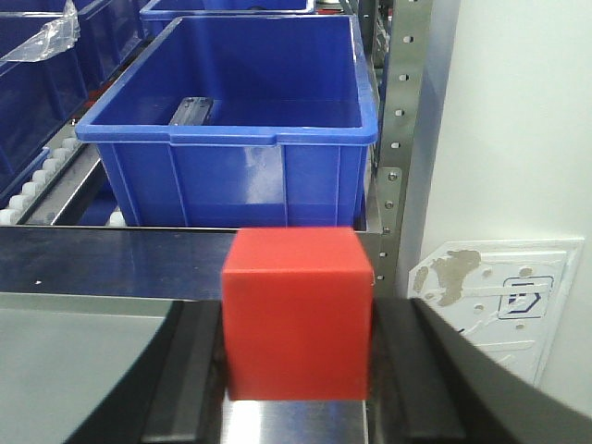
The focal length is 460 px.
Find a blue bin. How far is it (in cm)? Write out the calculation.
Pixel: (276, 156)
Endpoints: (79, 122), (375, 119)
Size in pixels = √((375 − 79)² + (122 − 119)²) = 296 px
Real size ≈ 35.1 cm
Distance = focal length × real size ÷ size in pixels = 460 × 35.1 ÷ 296 = 54.5 cm
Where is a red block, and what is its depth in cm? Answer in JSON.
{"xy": [297, 284], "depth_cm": 10.2}
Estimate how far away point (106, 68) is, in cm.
104.3
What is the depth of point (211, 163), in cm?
55.4
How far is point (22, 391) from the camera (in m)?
0.38
